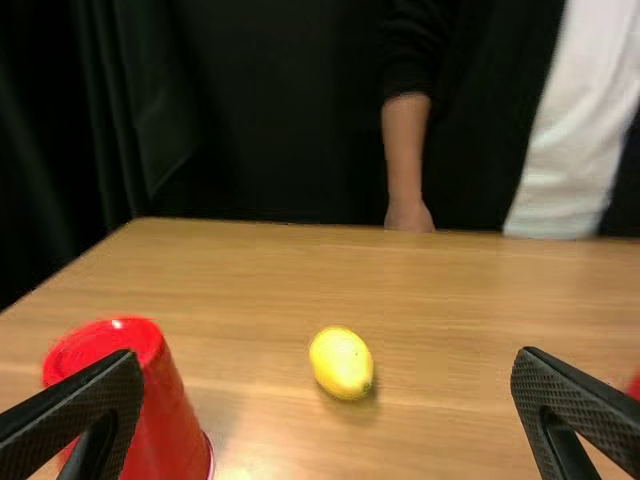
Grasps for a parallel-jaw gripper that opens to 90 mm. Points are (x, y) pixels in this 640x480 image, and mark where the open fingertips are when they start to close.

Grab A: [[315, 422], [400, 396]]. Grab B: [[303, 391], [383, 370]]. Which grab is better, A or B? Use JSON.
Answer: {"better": "B", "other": "slips"}

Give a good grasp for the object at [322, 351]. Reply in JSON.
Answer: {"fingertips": [[301, 372], [379, 374]]}

